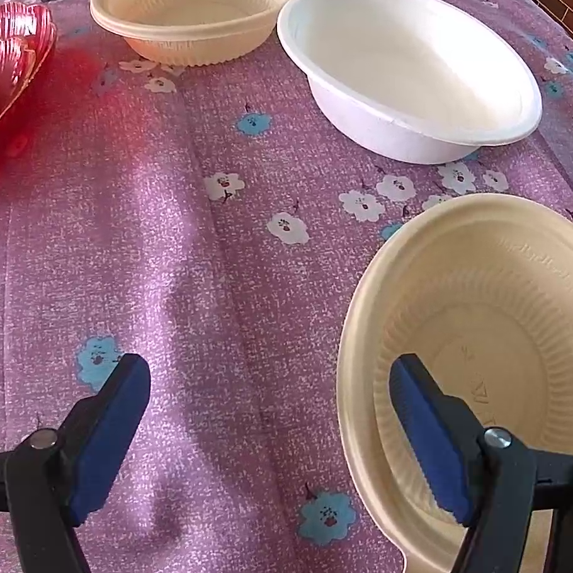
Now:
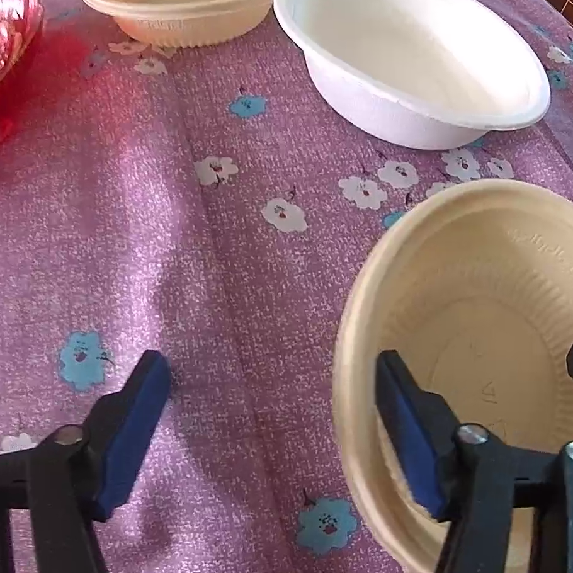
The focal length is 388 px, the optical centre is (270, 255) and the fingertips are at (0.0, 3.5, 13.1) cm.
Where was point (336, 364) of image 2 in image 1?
[337, 366]
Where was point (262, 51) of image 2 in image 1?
[266, 70]
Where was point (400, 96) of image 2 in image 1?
[395, 115]
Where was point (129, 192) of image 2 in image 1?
[142, 206]
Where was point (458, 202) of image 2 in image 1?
[452, 214]
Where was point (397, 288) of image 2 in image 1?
[395, 295]
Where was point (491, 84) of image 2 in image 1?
[486, 98]
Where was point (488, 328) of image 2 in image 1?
[481, 332]
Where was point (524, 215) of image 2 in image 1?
[514, 226]
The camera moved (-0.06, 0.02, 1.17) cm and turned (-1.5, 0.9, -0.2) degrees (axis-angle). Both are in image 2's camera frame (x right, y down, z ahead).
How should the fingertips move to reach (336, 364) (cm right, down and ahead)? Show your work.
In image 1: (337, 366)
Lens distortion: too large to triangulate
Estimated depth ≈ 9.8 cm
Right of the camera = (x - centre x) * depth / focal length = (336 - 270) * 9.8 / 388 = 1.7 cm
Down from the camera = (y - centre y) * depth / focal length = (364 - 255) * 9.8 / 388 = 2.8 cm
From the fingertips = (right, down, depth) - fingertips = (1.7, 2.8, 9.8) - (0.0, 3.5, 13.1) = (1.7, -0.7, -3.3) cm
Between the fingers? maybe
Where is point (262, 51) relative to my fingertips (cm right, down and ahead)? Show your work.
In image 1: (266, 70)
Lens distortion: too large to triangulate
Estimated depth ≈ 21.9 cm
Right of the camera ≈ -0.5 cm
Down from the camera ≈ -12.7 cm
From the fingertips = (right, down, depth) - fingertips = (-0.5, -12.7, 21.9) - (0.0, 3.5, 13.1) = (-0.5, -16.2, 8.8) cm
Between the fingers? no
